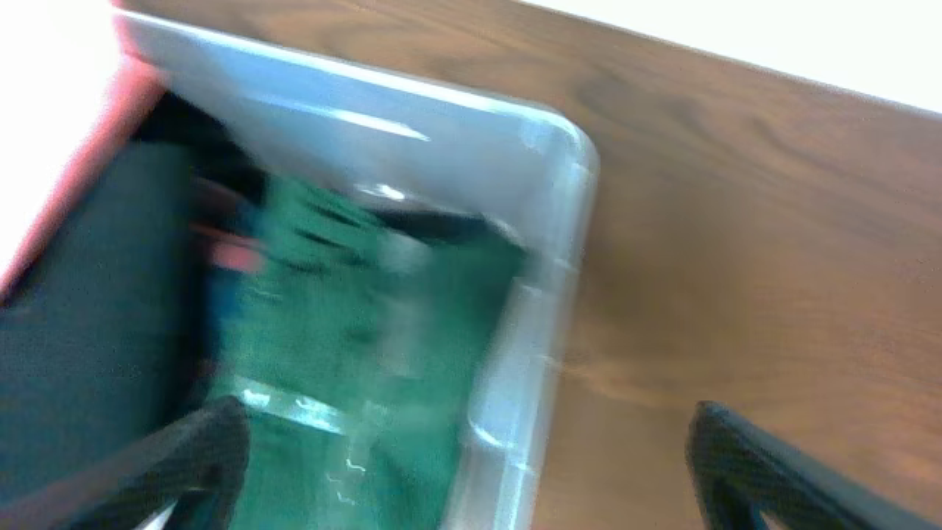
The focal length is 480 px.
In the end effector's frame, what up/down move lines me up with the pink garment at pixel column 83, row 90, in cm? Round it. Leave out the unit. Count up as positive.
5

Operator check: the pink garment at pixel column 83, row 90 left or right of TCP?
left

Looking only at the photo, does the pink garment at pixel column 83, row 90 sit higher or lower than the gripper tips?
higher

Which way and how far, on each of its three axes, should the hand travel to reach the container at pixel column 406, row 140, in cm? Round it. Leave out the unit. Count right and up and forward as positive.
[-4, 1, 26]

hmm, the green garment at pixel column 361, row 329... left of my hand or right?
left

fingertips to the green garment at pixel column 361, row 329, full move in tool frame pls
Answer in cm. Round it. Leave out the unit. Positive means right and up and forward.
[-5, -4, 10]

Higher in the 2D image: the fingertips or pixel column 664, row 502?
the fingertips

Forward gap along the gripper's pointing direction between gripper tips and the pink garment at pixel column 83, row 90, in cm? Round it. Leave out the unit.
17

